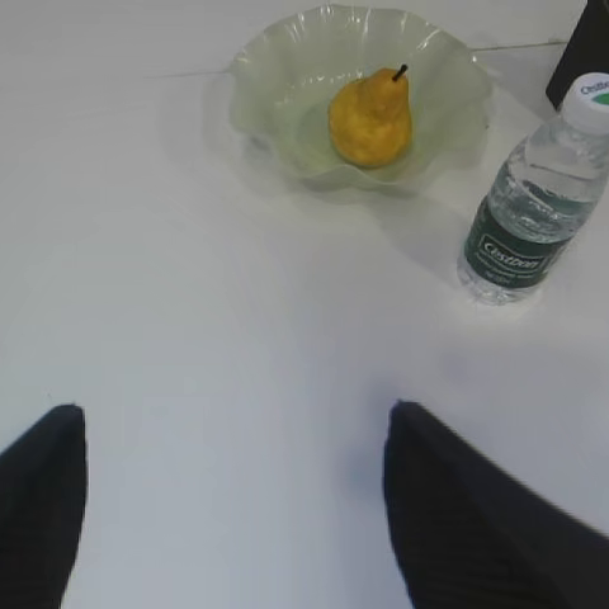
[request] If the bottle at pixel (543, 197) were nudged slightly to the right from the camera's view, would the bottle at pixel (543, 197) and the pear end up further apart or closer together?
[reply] further apart
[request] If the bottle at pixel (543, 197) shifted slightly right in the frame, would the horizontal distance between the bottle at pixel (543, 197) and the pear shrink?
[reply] no
